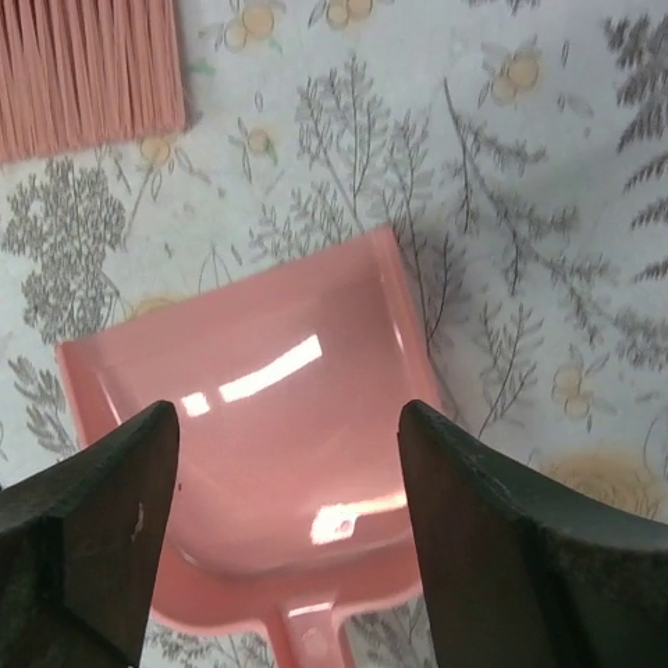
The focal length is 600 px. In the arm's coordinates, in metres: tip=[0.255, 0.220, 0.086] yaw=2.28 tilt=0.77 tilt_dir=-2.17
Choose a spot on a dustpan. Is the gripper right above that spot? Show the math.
Dustpan: pixel (283, 358)
Spot straight below the gripper: (343, 359)
Error right in the picture: about -0.024 m
Error up in the picture: about 0.000 m
Picture right, in the arm's axes = (cos(yaw), sin(yaw)) = (cos(2.28), sin(2.28)) = (-0.651, 0.759)
Picture up, in the arm's axes = (-sin(yaw), cos(yaw)) = (-0.759, -0.651)
Move = error right * picture right + error up * picture up = -0.024 * (-0.651, 0.759) + 0.000 * (-0.759, -0.651) = (0.016, -0.018) m
Target = tip + move = (0.255, 0.220) + (0.016, -0.018) = (0.271, 0.202) m
Length of the move = sqrt(0.016^2 + (-0.018)^2) = 0.024 m
Lined up (within 0.02 m)? 0.024 >= 0.02, so no
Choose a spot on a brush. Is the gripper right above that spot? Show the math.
Brush: pixel (49, 77)
Spot straight below the gripper: (343, 359)
Error right in the picture: about -0.117 m
Error up in the picture: about 0.110 m
Picture right, in the arm's axes = (cos(yaw), sin(yaw)) = (cos(2.28), sin(2.28)) = (-0.651, 0.759)
Picture up, in the arm's axes = (-sin(yaw), cos(yaw)) = (-0.759, -0.651)
Move = error right * picture right + error up * picture up = -0.117 * (-0.651, 0.759) + 0.110 * (-0.759, -0.651) = (-0.007, -0.160) m
Target = tip + move = (0.255, 0.220) + (-0.007, -0.160) = (0.248, 0.060) m
Length of the move = sqrt((-0.007)^2 + (-0.160)^2) = 0.160 m
Lined up (within 0.02 m)? 0.160 >= 0.02, so no
